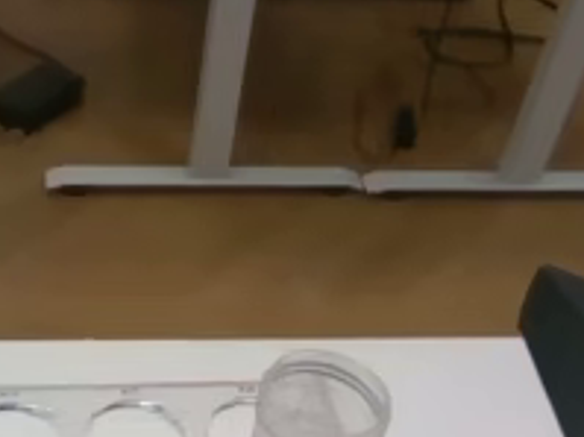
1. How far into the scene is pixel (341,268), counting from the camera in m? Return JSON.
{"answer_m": 1.67}
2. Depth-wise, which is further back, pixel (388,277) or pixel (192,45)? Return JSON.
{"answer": "pixel (192,45)"}
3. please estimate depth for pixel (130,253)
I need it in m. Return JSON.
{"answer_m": 1.60}
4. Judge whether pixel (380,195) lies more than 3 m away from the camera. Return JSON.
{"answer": false}
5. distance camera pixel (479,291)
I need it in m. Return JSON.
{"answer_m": 1.69}
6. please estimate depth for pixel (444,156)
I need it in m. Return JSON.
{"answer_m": 2.04}
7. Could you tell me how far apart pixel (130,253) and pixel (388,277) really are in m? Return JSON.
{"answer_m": 0.44}
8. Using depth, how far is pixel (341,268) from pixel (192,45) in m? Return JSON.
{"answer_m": 0.86}
